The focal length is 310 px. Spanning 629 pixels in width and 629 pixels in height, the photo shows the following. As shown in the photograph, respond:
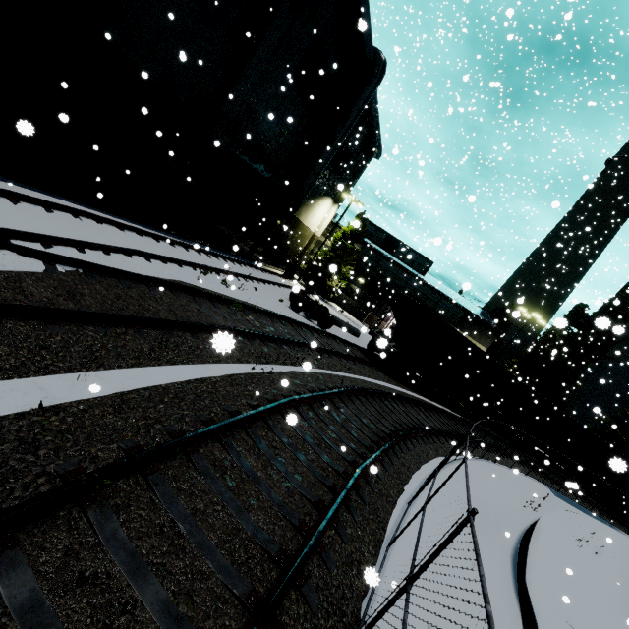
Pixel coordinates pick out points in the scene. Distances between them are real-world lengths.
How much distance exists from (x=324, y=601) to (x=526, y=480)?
18.3 metres

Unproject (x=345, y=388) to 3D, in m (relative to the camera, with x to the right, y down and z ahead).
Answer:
(1.01, 2.42, 10.27)

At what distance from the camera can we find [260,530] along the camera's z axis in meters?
4.02

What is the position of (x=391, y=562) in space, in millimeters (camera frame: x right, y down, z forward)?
(1270, 4084, 5176)

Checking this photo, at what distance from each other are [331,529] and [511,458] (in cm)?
1891

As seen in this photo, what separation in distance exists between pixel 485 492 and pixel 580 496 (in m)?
17.5

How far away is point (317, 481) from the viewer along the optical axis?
5629 mm

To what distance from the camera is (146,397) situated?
495 centimetres

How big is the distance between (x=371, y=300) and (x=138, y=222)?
26.0 m

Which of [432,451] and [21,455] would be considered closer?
[21,455]

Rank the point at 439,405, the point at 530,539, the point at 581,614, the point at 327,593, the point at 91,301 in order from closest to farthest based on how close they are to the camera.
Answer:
the point at 327,593
the point at 91,301
the point at 581,614
the point at 530,539
the point at 439,405

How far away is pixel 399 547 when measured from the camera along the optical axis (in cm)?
562

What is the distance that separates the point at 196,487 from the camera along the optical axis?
3.99 m

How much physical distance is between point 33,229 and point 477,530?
13.2m

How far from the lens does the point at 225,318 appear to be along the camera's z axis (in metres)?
9.91

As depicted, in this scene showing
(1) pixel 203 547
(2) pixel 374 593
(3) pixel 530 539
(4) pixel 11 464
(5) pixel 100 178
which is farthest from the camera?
(5) pixel 100 178

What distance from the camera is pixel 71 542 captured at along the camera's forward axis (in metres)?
2.75

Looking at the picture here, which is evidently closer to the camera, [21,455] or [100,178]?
[21,455]

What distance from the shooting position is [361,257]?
35906 mm

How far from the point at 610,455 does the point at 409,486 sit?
29706 mm

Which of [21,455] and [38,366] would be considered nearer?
[21,455]

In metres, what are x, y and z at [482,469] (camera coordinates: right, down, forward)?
(7.20, 6.65, 13.51)

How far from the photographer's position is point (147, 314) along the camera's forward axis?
7.10 m
